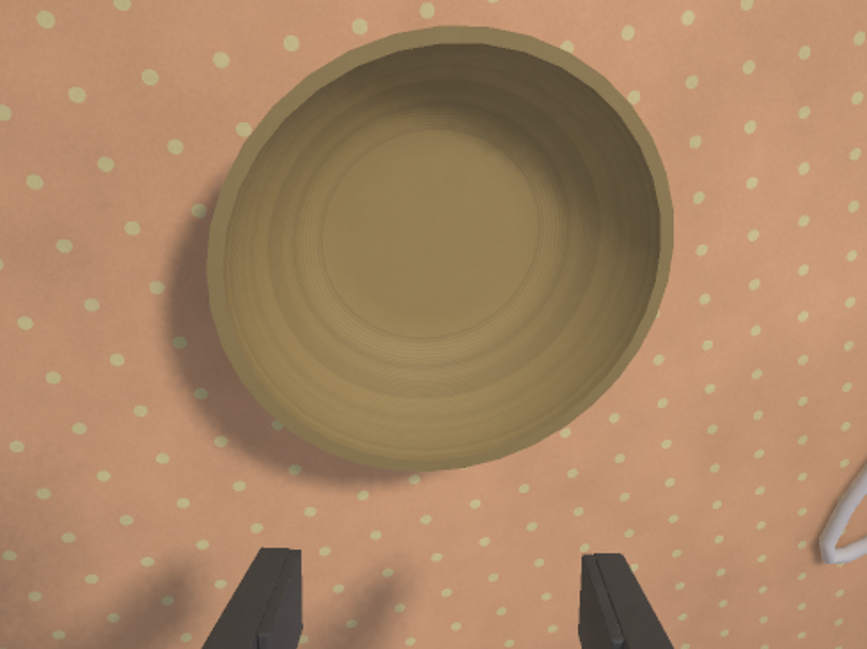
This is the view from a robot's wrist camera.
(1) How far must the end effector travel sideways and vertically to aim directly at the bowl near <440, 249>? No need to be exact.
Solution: 0 mm to the left / 60 mm up
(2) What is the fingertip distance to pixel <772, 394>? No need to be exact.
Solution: 125 mm
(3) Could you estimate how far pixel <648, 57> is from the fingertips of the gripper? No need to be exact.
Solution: 123 mm
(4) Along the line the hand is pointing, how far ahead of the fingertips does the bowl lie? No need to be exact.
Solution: 43 mm
